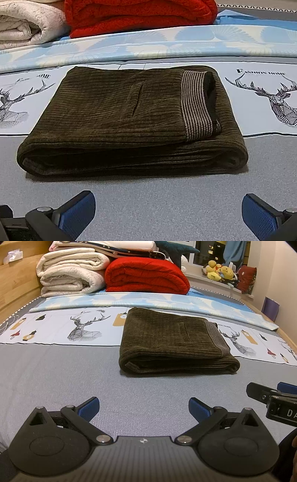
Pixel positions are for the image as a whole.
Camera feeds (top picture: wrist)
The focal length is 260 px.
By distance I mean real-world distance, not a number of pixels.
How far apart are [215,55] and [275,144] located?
1.232 feet

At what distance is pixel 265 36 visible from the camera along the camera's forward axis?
2.432 feet

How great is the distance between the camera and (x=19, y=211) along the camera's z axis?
296 millimetres

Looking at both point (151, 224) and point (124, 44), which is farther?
point (124, 44)

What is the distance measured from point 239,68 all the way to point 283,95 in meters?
0.149

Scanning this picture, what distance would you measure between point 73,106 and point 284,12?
1.222m

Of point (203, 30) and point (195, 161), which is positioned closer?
point (195, 161)

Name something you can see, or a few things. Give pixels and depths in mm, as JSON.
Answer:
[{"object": "bed", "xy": [206, 207], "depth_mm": 277}, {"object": "pants", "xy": [134, 121], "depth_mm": 321}]

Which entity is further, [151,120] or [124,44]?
[124,44]

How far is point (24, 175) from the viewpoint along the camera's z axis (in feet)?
1.163

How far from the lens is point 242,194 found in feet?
0.932

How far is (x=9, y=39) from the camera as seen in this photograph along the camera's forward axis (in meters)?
0.949

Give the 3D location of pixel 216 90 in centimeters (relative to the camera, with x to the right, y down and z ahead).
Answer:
(10.3, -4.6, 37.9)

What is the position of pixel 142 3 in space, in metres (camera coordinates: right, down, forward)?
(-0.027, -0.400, 0.814)

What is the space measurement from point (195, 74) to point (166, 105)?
8.7 cm

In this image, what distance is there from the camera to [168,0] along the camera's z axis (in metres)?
0.799

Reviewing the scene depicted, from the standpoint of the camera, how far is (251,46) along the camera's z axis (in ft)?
2.178

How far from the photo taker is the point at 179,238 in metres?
0.247
